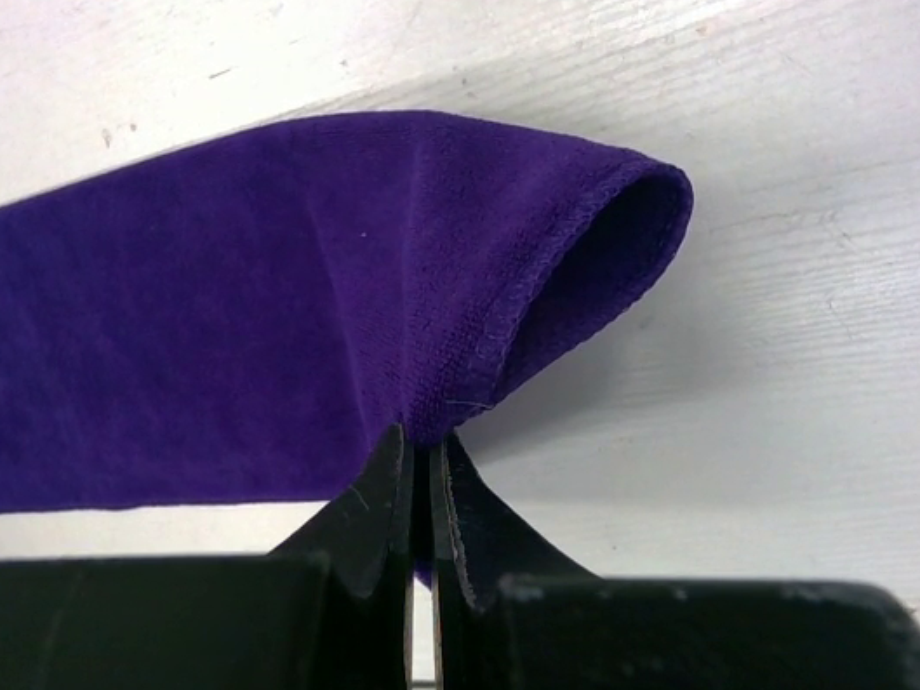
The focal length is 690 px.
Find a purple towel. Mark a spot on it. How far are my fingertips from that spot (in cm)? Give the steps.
Where the fingertips would meet: at (423, 442), depth ~ 14.9 cm
Purple towel: at (197, 324), depth ~ 28.2 cm
Forward = object depth - fingertip depth = 28.2 - 14.9 = 13.3 cm
Right of the fingertips ~ -9.4 cm
Down from the fingertips ~ -3.3 cm
Total distance = sqrt(forward**2 + right**2 + down**2) = sqrt(13.3**2 + (-9.4)**2 + (-3.3)**2) = 16.6 cm
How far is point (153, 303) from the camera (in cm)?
28.6
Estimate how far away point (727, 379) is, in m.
0.23
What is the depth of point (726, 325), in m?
0.22
